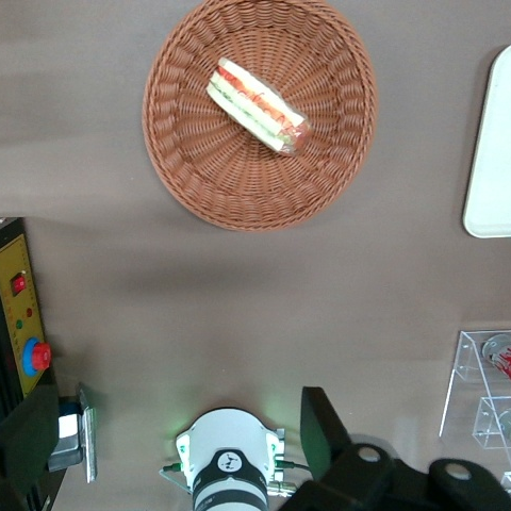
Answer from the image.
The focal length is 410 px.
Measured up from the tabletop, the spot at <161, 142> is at 0.041 meters.
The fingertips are 0.465 meters off the tabletop.
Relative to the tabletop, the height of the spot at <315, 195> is 0.041 meters.
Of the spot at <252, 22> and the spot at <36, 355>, the spot at <252, 22> is lower.
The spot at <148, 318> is 0.000 meters above the tabletop.
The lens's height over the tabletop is 0.600 meters.
